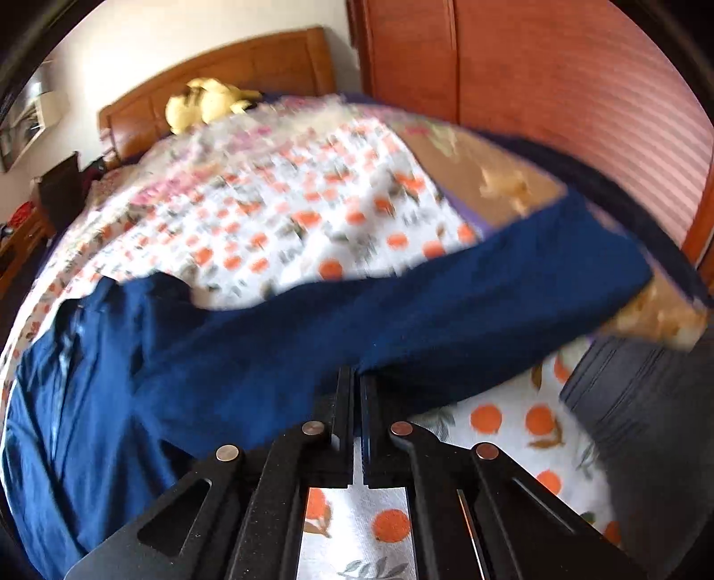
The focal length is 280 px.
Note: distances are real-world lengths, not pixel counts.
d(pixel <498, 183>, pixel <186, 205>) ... 47 centimetres.
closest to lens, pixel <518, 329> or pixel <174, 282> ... Pixel <518, 329>.
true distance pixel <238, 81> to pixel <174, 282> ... 142 centimetres.
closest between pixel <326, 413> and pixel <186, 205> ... Pixel <326, 413>.
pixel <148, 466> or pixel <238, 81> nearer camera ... Pixel <148, 466>.
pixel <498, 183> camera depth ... 25 centimetres.
